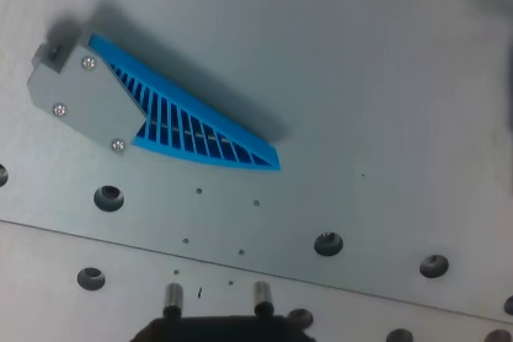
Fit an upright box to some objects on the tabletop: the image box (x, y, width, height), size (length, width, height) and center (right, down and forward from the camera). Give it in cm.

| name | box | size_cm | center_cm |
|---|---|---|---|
| blue finned gripper finger | [87, 33, 193, 138] | [11.8, 3.4, 3.4] | [-4.5, -3.0, 41.0] |

